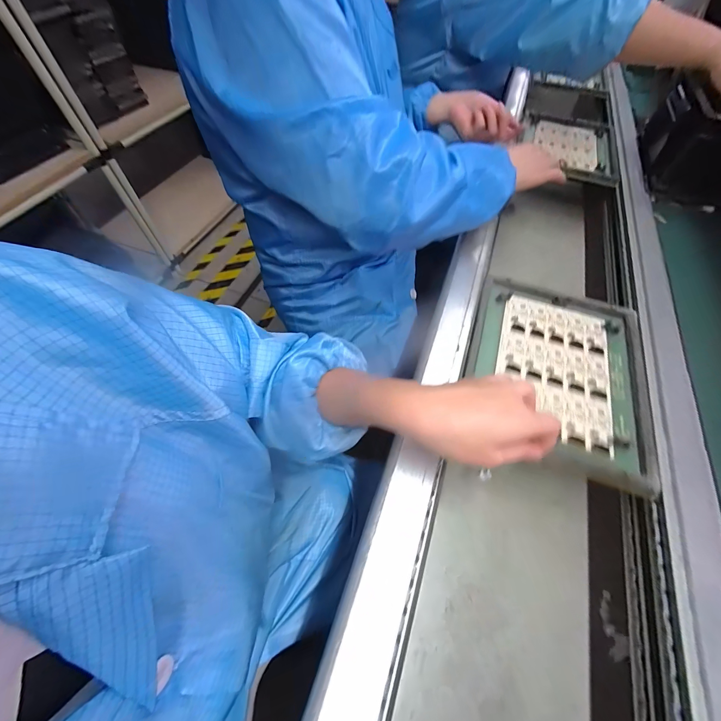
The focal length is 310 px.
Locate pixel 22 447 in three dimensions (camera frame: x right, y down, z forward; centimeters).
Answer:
(-15.2, 3.9, 13.8)

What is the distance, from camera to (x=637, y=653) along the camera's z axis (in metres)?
0.265

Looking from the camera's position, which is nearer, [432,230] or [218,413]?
[218,413]

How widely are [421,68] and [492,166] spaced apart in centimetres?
62.9

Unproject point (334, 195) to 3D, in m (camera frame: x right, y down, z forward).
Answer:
(-0.031, -0.193, 0.357)

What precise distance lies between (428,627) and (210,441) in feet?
0.985

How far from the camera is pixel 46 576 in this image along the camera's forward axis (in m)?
0.137

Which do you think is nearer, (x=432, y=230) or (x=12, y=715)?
(x=12, y=715)

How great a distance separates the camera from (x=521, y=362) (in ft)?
1.218

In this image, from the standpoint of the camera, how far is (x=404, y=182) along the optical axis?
12.95 inches

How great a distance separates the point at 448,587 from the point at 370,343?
39.5cm

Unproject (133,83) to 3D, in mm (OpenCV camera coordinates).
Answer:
(-809, -987, 1087)

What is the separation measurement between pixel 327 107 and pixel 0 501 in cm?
36.7

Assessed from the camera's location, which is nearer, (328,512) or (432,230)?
(432,230)

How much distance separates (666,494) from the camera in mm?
288

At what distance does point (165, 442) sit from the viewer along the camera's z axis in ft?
0.703

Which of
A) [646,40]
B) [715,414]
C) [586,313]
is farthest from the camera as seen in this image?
[715,414]

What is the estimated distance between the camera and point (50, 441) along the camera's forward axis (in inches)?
5.81

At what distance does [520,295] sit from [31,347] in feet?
1.577

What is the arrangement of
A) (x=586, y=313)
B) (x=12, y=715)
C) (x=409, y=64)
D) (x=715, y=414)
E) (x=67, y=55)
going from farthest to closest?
1. (x=67, y=55)
2. (x=409, y=64)
3. (x=715, y=414)
4. (x=586, y=313)
5. (x=12, y=715)

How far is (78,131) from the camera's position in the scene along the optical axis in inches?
39.42

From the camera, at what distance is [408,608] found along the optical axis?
31.1cm

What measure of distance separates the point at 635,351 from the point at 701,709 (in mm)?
324
